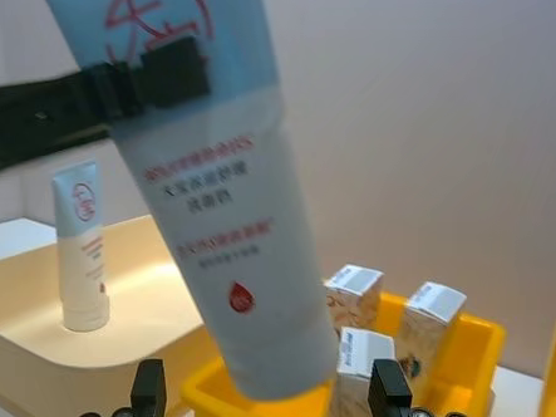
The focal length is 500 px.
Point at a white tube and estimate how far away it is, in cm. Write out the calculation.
Pixel: (75, 185)
Edges: (74, 166), (87, 331)
Apparent size = √((87 - 74)² + (331 - 166)²) = 166 px
True size ≈ 17.4 cm
Distance = focal length × true size / apparent size = 500 × 17.4 / 166 = 52.4 cm
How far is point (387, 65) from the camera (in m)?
0.480
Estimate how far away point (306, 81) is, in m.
0.532
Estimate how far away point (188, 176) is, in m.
0.166
